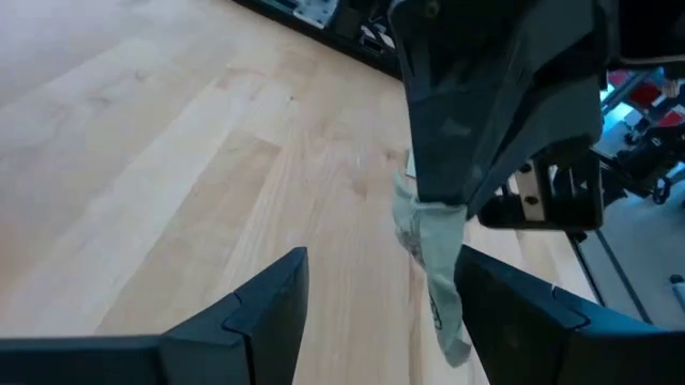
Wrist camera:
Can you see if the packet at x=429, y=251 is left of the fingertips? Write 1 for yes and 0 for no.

0

